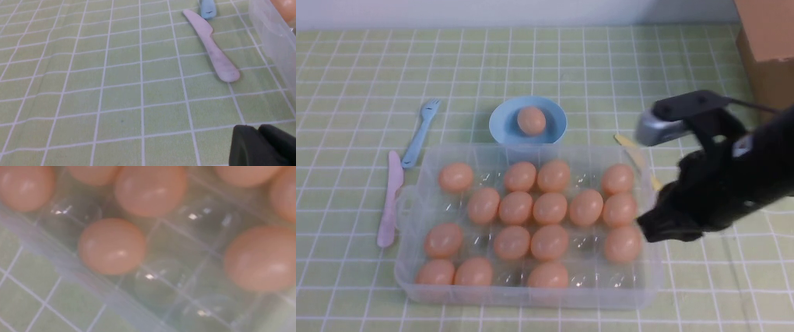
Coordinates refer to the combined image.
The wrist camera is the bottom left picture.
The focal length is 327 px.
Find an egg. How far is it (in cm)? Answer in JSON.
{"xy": [112, 245], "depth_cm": 23.3}
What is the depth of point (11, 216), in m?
0.320
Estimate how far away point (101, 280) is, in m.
0.291
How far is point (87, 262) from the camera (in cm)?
25.4
